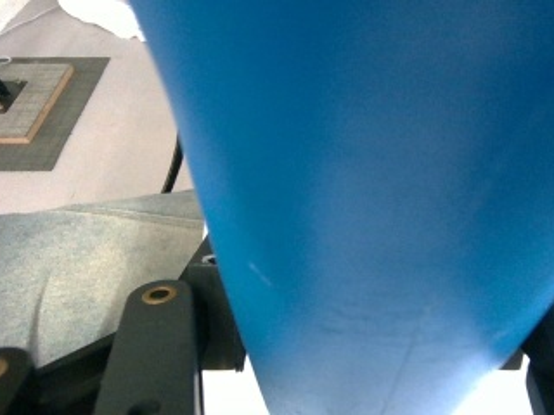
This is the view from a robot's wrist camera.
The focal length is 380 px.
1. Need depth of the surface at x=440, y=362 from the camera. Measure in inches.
About 2.6 in from the camera.
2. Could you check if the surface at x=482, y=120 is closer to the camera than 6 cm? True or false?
true
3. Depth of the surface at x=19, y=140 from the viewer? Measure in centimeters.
Roughly 121.6 cm from the viewpoint.
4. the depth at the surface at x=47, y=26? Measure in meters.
About 1.630 m from the camera.
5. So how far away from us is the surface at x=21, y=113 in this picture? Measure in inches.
I'd say 50.1 in.
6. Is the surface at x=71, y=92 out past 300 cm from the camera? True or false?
false
